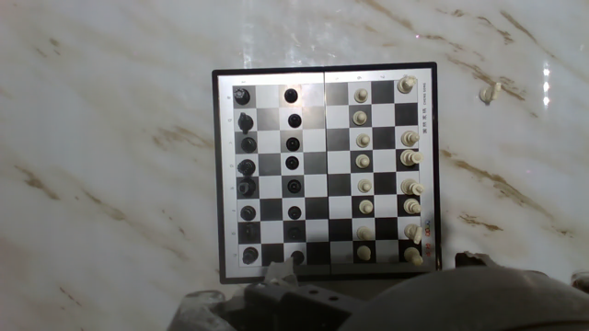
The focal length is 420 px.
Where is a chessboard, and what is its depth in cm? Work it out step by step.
Location: (326, 129)
Endpoints: (217, 177), (437, 169)
Apparent size = sqrt((437 - 217)^2 + (177 - 169)^2) = 220 px
Real size: about 21.8 cm
Distance from the camera = focal length * real size / apparent size = 420 * 21.8 / 220 = 41.6 cm
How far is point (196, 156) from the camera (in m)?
0.424
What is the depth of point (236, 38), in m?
0.422
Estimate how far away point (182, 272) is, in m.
0.426
